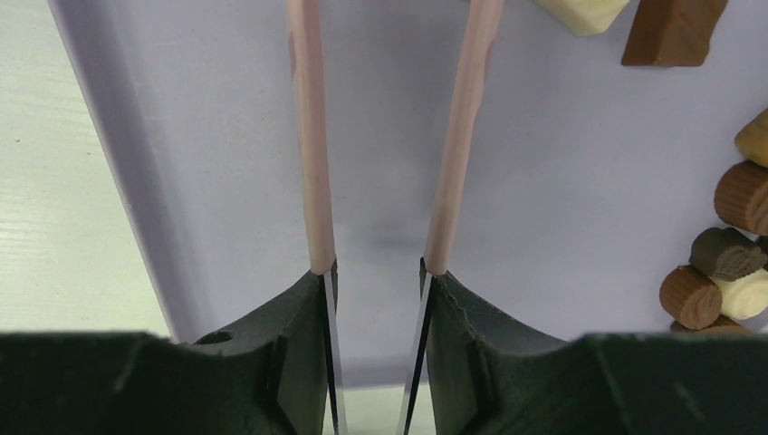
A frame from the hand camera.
Q1. How far must I translate sideways so my jaws align with the brown bar @ (673, 26)? Tell me briefly.
A1. Roughly 95 mm right for the brown bar @ (673, 26).

Q2. By how much should the gripper move forward to bring its tips level with the brown bar @ (673, 26)? Answer in a sentence.
A2. It's 44 mm.

